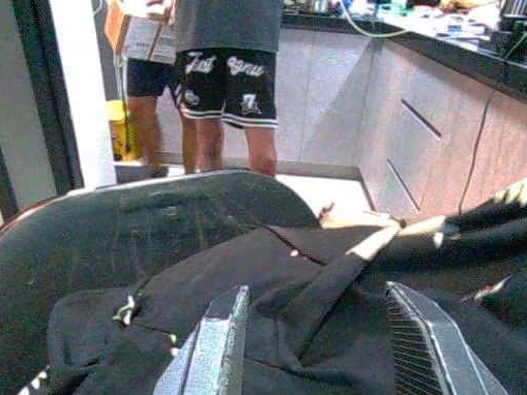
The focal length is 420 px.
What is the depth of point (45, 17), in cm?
80.2
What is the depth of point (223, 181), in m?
0.468
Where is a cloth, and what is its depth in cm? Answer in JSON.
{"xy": [246, 25], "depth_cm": 105.1}
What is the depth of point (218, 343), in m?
0.081
